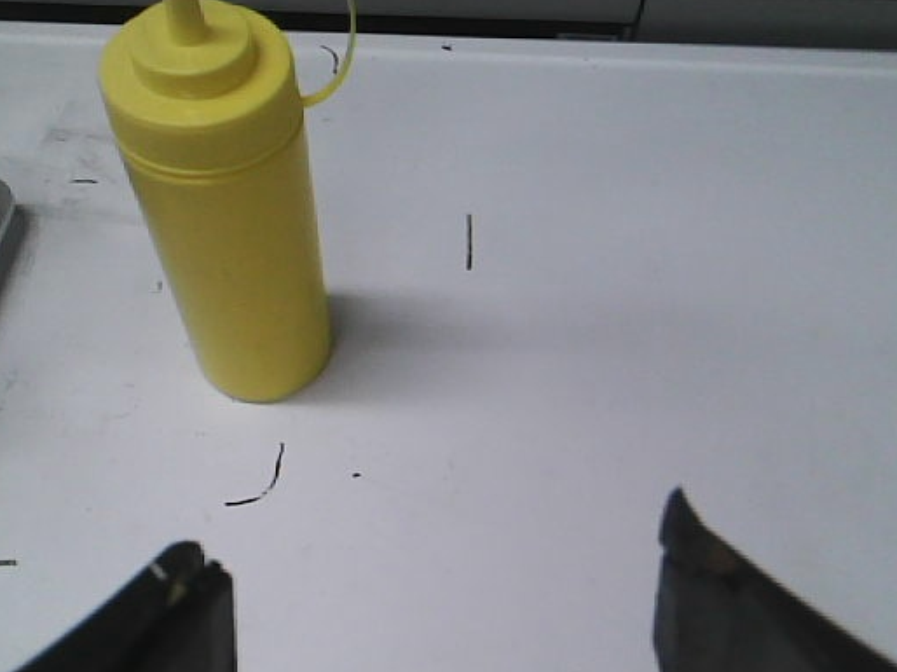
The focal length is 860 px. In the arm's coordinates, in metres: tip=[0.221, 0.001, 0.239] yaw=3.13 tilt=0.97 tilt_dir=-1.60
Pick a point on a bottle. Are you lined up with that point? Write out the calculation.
Bottle: at (201, 93)
Going straight down, the gripper lands: below the image
Error right in the image ~ -0.067 m
Error up in the image ~ 0.175 m
Image right, in the arm's axes = (cos(yaw), sin(yaw)) = (cos(3.13), sin(3.13)) = (-1.000, 0.012)
Image up, in the arm's axes = (-sin(yaw), cos(yaw)) = (-0.012, -1.000)
Move = error right * image right + error up * image up = -0.067 * (-1.000, 0.012) + 0.175 * (-0.012, -1.000) = (0.065, -0.176) m
New position = tip + move = (0.221, 0.001) + (0.065, -0.176) = (0.286, -0.175) m
Length of the move = sqrt(0.065**2 + (-0.176)**2) = 0.188 m
Lined up (within 0.02 m)? 0.188 >= 0.02, so no
